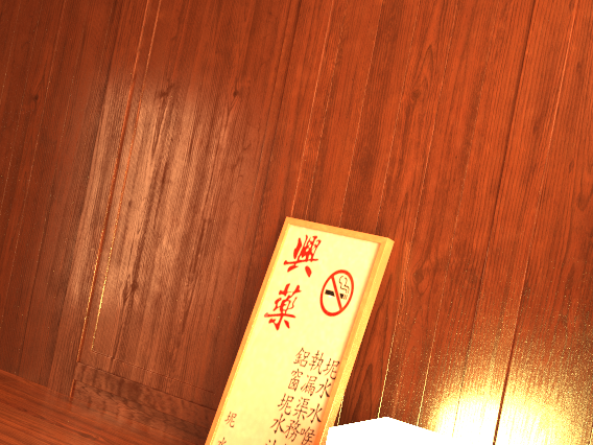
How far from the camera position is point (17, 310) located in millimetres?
3651

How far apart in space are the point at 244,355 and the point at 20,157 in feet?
4.67

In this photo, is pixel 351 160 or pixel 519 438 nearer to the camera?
pixel 519 438

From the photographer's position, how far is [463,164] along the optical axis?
8.55 feet

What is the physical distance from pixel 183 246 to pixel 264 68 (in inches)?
26.1

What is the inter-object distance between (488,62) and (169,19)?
127 cm

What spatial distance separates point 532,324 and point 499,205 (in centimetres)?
34

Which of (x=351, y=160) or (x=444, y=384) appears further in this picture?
(x=351, y=160)

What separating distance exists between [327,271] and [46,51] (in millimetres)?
1621

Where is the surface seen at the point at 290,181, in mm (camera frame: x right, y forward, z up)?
(-17, 2946, 131)

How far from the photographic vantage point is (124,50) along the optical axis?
11.3ft

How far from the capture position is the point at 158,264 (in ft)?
10.7

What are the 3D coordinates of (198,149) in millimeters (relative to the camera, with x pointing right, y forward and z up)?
(-329, 3203, 248)

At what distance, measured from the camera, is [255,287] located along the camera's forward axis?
2990mm

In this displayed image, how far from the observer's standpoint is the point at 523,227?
97.3 inches

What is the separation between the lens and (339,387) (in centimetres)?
259

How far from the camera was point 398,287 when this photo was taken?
2694 millimetres

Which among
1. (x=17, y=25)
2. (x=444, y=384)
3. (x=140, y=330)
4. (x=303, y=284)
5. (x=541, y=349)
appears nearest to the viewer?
(x=541, y=349)

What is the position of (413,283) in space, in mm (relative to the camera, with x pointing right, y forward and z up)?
(341, 2665, -178)

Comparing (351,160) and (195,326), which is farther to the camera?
(195,326)

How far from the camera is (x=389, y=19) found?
2.79 metres

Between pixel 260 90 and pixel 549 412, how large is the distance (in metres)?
1.40

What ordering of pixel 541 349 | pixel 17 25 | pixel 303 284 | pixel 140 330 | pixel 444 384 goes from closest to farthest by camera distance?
1. pixel 541 349
2. pixel 444 384
3. pixel 303 284
4. pixel 140 330
5. pixel 17 25
